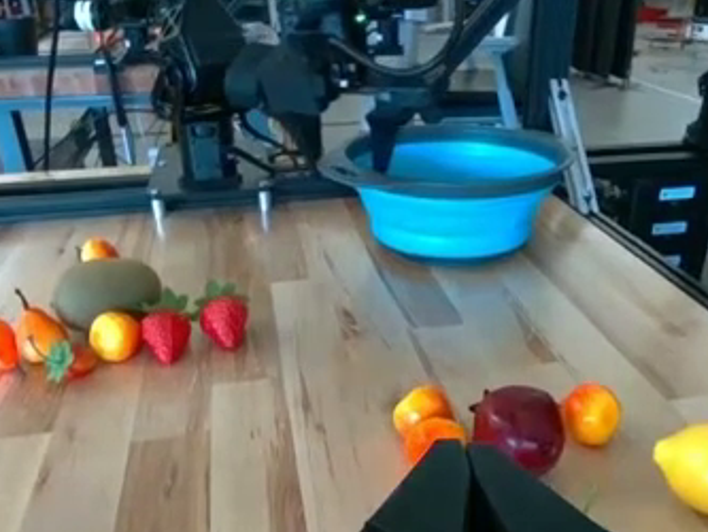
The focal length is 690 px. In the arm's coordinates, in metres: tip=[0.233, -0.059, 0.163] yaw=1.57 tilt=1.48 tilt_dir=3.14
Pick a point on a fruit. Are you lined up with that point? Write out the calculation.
Fruit: pixel (517, 426)
Spot straight below the gripper: below the picture
Offset right in the picture ≈ 0.047 m
Offset up in the picture ≈ 0.201 m
Picture right, in the arm's axes = (cos(yaw), sin(yaw)) = (cos(1.57), sin(1.57)) = (0.001, 1.000)
Picture up, in the arm's axes = (-sin(yaw), cos(yaw)) = (-1.000, 0.001)
Move = offset right × picture right + offset up × picture up = 0.047 × (0.001, 1.000) + 0.201 × (-1.000, 0.001) = (-0.201, 0.047) m
New position = tip + move = (0.233, -0.059) + (-0.201, 0.047) = (0.032, -0.012) m
Length of the move = √((-0.201)² + 0.047²) = 0.206 m
Lined up (within 0.02 m)? 0.206 ≥ 0.02, so no
